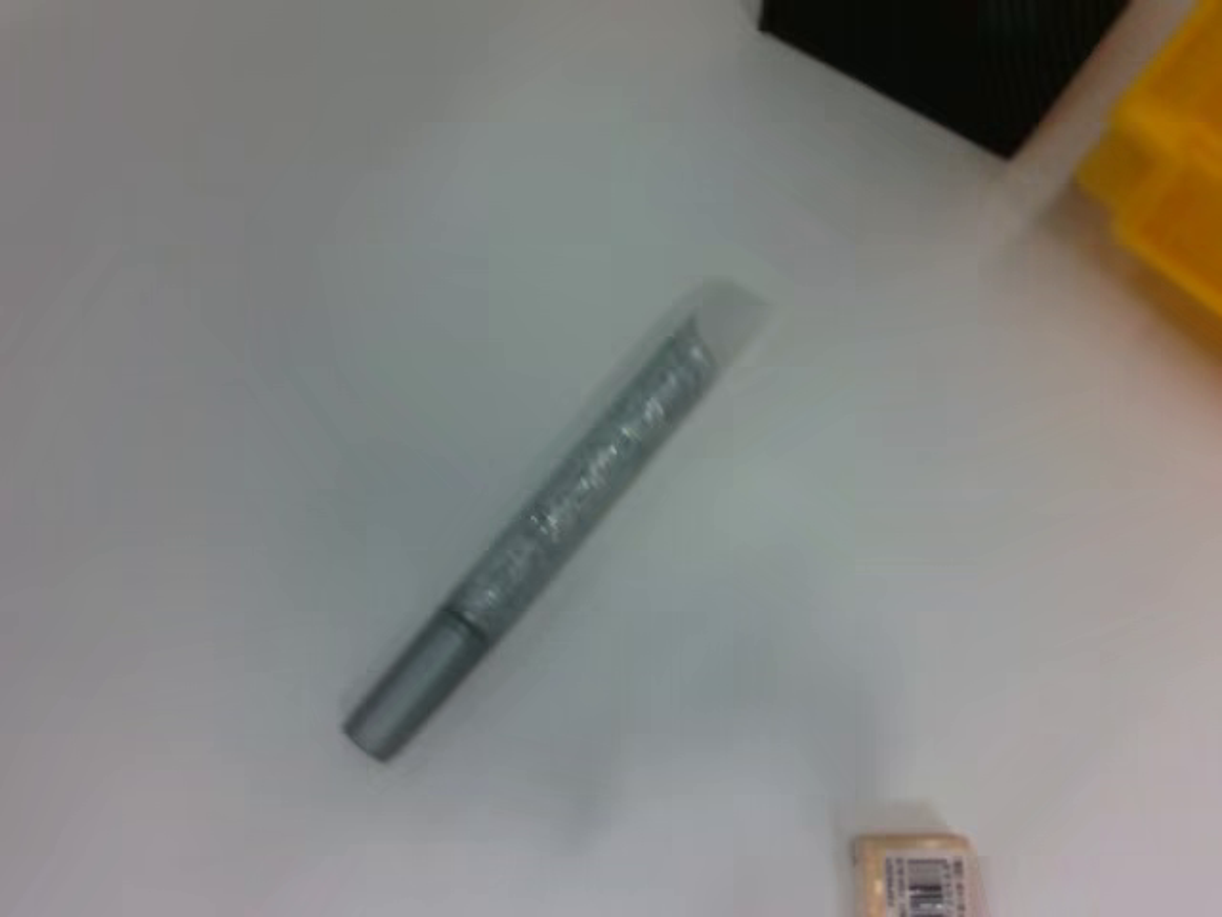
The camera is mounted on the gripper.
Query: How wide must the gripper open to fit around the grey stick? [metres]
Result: 0.016
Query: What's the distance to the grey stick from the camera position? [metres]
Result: 0.246
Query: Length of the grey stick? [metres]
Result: 0.132
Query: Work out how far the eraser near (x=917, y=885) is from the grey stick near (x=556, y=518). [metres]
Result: 0.103
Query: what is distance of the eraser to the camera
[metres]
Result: 0.231
